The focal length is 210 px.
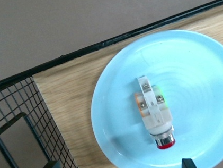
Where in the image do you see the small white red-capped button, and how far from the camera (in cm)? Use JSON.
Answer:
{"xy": [153, 114], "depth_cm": 21.1}

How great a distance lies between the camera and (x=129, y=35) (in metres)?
0.221

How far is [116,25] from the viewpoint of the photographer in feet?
1.240

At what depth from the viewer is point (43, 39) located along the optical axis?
385 mm

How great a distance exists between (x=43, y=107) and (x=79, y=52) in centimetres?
22.1

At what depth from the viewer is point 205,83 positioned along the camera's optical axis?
0.787 ft

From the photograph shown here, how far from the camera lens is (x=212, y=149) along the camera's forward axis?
256 millimetres

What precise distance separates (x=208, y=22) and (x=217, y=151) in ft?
0.541

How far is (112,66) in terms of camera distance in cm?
22.6

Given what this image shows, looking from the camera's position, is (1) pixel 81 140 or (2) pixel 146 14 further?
(2) pixel 146 14

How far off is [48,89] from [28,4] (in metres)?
0.205

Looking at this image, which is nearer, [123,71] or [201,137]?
[123,71]

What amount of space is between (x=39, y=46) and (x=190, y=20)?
10.79 inches

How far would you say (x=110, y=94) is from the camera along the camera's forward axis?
24.1cm

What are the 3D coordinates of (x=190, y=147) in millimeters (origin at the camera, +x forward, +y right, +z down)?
(259, 104, 83)

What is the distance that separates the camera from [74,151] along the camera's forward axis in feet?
0.861

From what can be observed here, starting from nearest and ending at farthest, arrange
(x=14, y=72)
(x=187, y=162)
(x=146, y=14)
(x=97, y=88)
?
(x=187, y=162)
(x=97, y=88)
(x=146, y=14)
(x=14, y=72)

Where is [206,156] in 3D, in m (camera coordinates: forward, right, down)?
(0.257, 0.125, 0.096)

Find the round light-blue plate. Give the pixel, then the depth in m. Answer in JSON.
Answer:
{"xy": [213, 89], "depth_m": 0.241}
